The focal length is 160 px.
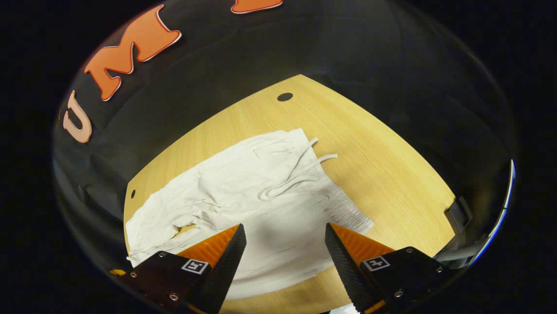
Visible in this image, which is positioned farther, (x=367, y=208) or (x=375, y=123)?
(x=375, y=123)

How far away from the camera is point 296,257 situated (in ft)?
0.63

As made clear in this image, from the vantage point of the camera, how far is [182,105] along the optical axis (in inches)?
17.23

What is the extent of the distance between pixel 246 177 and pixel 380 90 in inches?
26.81

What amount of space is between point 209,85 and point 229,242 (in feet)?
1.68

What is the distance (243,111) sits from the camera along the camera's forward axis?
0.50 metres

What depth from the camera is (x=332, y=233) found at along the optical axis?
115 mm

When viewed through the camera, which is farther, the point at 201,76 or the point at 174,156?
the point at 174,156

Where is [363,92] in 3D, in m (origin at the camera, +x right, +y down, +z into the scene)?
(0.380, -0.335, 0.571)

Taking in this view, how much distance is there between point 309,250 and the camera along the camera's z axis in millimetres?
194

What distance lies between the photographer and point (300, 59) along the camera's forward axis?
16.16 inches

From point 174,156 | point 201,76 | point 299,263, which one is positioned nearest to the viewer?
point 299,263

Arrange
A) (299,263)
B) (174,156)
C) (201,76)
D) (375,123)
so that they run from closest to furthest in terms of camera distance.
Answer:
1. (299,263)
2. (375,123)
3. (201,76)
4. (174,156)

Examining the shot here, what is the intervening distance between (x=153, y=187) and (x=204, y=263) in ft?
1.88

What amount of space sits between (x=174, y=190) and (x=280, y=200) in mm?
333

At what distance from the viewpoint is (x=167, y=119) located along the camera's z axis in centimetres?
44.8

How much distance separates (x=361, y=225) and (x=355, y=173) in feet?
0.36

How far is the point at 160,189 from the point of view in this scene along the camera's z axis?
1.366ft

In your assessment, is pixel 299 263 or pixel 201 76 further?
pixel 201 76

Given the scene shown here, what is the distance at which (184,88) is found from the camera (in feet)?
1.29

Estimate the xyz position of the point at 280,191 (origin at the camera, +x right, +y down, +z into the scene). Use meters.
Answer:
(0.003, 0.070, 0.272)

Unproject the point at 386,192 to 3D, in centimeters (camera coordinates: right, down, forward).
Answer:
(18.7, 6.8, 21.7)

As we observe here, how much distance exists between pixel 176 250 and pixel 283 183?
1.062 ft
